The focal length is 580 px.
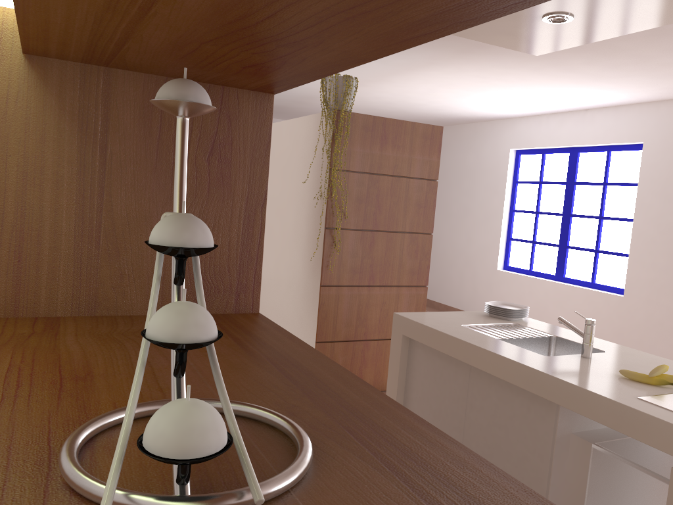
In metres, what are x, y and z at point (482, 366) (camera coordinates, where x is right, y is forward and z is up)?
(0.65, 2.61, -0.51)

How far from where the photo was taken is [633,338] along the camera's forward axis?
535 centimetres

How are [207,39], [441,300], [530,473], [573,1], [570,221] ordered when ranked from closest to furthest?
[207,39]
[530,473]
[573,1]
[570,221]
[441,300]

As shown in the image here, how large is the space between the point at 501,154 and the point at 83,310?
22.5 feet

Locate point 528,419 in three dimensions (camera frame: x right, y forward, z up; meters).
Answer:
(0.80, 2.42, -0.69)

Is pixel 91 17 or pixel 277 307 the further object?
pixel 277 307

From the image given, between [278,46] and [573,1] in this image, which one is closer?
[278,46]

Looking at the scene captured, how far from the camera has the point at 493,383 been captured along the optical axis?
2.61 meters

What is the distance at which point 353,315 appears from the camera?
4.17 metres

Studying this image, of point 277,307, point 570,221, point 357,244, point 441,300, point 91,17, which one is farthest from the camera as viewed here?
point 441,300

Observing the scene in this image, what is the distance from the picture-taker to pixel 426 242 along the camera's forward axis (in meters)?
4.37

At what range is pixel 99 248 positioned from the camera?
627 mm

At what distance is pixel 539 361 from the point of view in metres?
2.46

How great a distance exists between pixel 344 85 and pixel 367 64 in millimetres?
959

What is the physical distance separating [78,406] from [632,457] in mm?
2273

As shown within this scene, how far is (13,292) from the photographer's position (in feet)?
1.96

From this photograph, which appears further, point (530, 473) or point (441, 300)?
point (441, 300)

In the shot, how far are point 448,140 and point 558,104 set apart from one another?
7.39ft

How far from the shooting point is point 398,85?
543cm

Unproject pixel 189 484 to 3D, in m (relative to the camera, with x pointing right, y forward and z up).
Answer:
(-0.07, 0.27, -0.11)

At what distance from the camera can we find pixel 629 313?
17.7 ft

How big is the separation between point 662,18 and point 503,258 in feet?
14.7

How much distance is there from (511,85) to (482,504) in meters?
5.19
